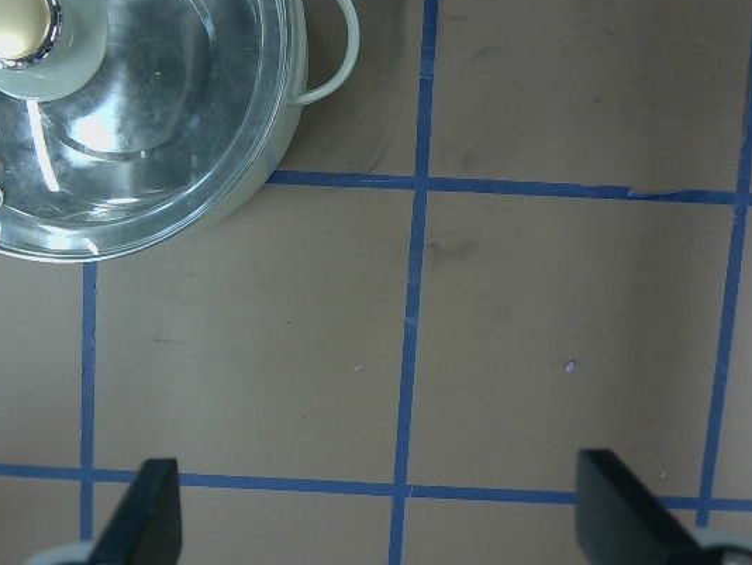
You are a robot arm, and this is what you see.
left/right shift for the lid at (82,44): left by 5 inches
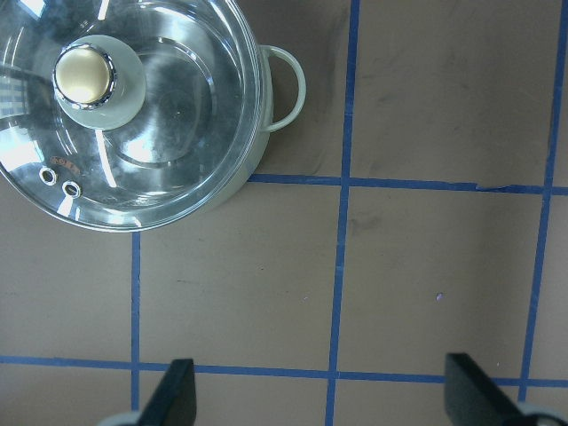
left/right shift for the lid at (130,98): left by 5 inches
